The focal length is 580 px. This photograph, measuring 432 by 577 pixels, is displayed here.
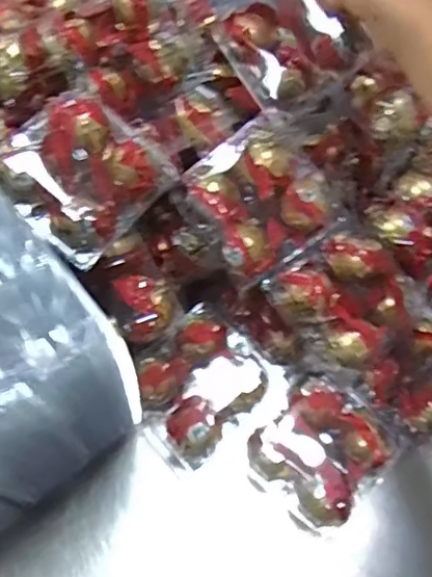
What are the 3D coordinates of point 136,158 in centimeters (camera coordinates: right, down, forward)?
(-6.3, -10.4, 46.8)

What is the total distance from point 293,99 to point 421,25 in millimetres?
183

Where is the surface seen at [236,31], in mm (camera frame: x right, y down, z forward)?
(18, -232, 525)

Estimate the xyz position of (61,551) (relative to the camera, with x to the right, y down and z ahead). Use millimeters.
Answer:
(-133, 227, 514)

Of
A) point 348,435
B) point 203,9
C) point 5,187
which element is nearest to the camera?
point 5,187

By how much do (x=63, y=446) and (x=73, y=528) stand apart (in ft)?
0.38

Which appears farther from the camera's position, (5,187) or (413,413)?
(413,413)

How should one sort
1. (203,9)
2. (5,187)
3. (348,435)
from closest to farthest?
1. (5,187)
2. (348,435)
3. (203,9)

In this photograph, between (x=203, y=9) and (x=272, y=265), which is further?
(x=203, y=9)

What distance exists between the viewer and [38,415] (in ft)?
1.14

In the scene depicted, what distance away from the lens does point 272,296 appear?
0.50 metres

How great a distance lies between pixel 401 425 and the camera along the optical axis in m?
0.53

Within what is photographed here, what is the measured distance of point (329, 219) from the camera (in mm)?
497

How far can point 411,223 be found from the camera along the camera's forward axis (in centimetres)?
54.4

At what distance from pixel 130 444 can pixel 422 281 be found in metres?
0.33

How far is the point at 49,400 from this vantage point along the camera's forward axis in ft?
1.12

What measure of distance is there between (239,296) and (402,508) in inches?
9.47

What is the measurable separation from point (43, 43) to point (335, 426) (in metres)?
0.45

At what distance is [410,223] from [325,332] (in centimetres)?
14.2

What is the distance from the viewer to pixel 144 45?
539mm

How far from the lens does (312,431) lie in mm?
514

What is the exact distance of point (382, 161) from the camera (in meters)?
0.67
